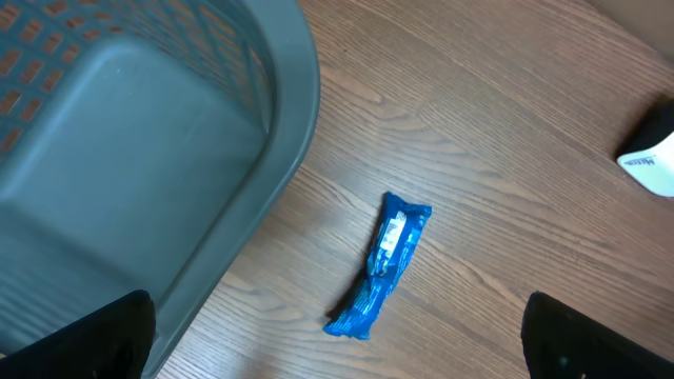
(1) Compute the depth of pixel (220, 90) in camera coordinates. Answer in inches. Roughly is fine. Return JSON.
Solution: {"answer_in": 15}
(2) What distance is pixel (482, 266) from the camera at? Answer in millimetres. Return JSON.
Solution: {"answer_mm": 445}
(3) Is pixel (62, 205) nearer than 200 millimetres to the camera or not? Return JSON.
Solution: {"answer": false}
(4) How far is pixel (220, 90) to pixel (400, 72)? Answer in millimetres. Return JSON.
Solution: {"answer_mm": 220}
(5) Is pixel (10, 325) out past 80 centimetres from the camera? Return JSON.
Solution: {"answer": false}
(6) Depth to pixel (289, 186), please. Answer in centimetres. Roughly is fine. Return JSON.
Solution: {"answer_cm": 42}
